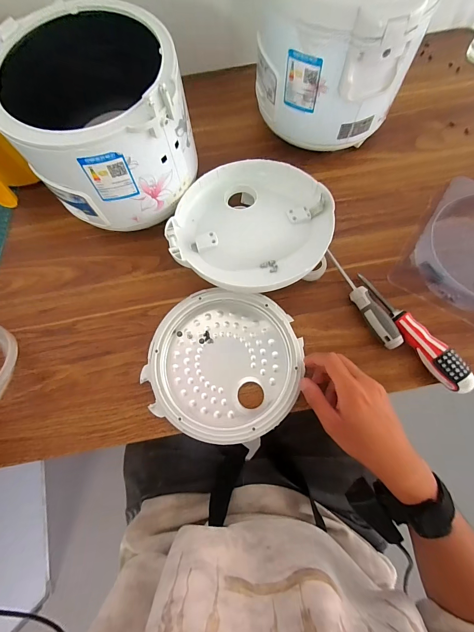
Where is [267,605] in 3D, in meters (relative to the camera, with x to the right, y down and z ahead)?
(0.026, 0.248, 0.258)

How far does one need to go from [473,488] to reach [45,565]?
152.6cm

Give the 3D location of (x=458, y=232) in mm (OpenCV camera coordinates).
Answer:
(324, -122, 439)

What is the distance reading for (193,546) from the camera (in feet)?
0.970

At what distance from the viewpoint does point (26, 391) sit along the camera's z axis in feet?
1.295

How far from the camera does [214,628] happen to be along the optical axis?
0.734 ft

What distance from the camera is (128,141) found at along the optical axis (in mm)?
302

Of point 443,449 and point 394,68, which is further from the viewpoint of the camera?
point 443,449

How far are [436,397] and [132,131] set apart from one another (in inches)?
57.04

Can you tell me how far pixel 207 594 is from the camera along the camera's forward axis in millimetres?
248

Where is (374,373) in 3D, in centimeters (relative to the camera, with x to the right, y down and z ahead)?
(17.8, 7.4, 38.8)

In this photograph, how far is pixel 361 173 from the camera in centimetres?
47.7

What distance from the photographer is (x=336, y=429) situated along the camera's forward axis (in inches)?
12.58

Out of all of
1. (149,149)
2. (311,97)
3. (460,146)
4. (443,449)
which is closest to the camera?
(149,149)

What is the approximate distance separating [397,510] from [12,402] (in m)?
0.474

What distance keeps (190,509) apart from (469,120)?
0.781 metres

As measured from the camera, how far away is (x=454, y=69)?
543 mm

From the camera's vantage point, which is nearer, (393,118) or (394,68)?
(394,68)

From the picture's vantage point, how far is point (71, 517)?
1021 millimetres

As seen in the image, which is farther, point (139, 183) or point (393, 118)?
point (393, 118)

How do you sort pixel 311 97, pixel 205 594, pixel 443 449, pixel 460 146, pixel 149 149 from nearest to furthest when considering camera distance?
pixel 205 594 → pixel 149 149 → pixel 311 97 → pixel 460 146 → pixel 443 449

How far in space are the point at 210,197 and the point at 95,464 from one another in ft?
3.444

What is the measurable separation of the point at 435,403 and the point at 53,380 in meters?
1.416
